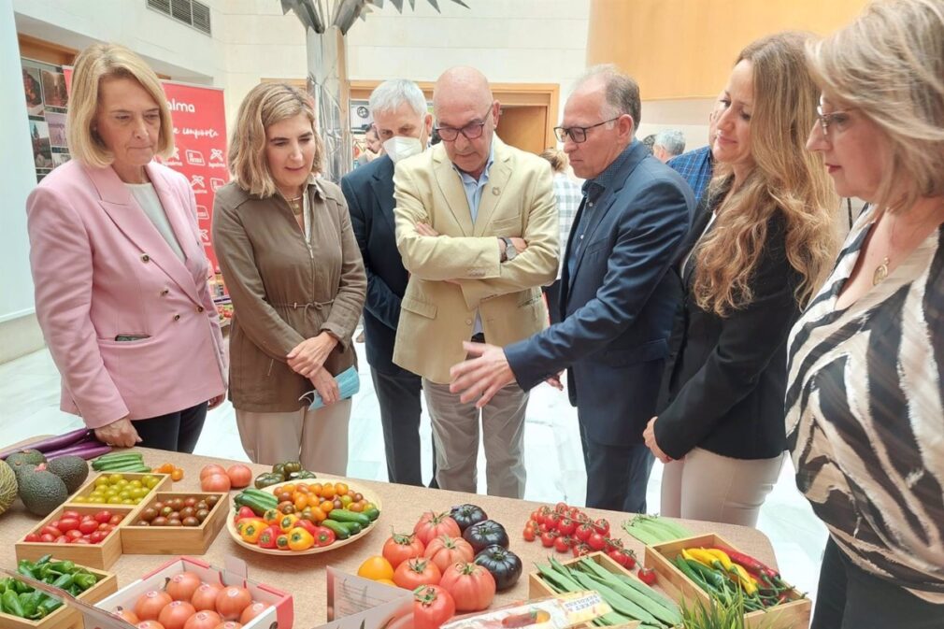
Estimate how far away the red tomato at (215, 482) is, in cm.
165.1
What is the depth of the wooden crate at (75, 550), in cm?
135.9
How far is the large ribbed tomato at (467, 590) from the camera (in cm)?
122.7
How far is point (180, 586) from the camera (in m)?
1.199
